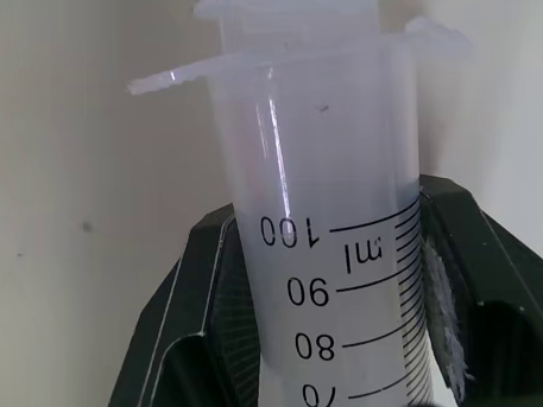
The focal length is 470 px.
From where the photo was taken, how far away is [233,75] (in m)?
0.071

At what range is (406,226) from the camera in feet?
0.249

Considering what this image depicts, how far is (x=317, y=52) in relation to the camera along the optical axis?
6.8cm

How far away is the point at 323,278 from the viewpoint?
0.246ft

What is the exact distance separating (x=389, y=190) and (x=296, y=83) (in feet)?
0.073

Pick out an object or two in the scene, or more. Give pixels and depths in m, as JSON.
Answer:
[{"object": "barrel", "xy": [329, 247], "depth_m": 0.074}]

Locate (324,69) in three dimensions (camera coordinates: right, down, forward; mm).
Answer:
(8, -20, 68)

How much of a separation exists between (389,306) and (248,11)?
5.2 cm

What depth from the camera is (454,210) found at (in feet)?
0.242

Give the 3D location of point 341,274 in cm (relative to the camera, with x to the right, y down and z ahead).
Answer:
(1.1, 1.1, 7.4)

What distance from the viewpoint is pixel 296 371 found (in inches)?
3.24

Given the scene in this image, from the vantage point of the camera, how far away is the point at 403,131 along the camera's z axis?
0.242 feet

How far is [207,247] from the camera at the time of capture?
7.7cm

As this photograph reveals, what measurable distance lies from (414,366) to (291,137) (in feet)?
0.152

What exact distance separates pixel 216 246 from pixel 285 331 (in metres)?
0.019
